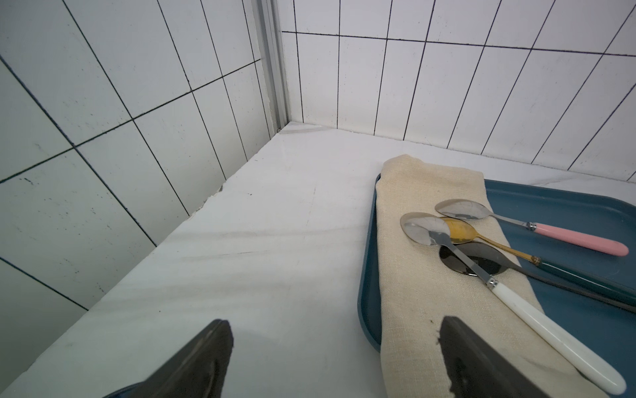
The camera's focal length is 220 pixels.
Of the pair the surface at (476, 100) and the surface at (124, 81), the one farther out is the surface at (476, 100).
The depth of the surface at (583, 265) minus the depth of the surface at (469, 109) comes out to -163 mm.
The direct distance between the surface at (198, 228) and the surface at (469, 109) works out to 445 mm.
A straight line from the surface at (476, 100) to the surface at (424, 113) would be 80 mm long.
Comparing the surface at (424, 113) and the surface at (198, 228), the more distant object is the surface at (424, 113).
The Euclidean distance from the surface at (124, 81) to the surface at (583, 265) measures 541 mm.
